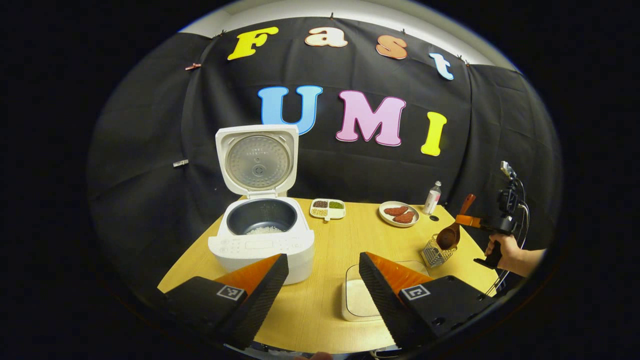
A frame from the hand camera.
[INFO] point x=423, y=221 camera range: 63 centimeters.
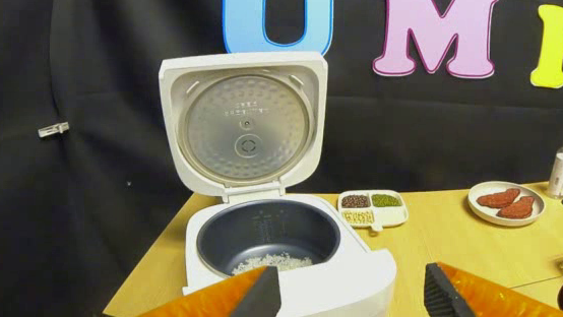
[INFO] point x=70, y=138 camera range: 84 centimeters.
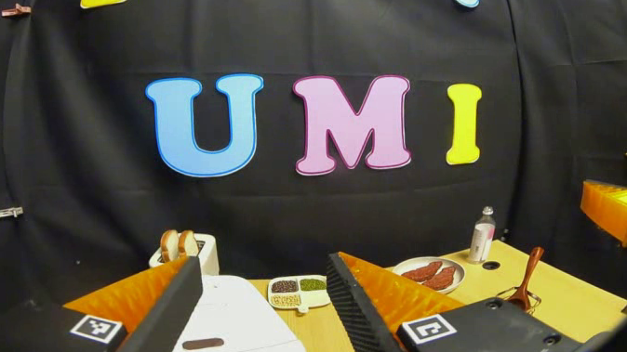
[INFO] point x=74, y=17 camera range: 55 centimeters.
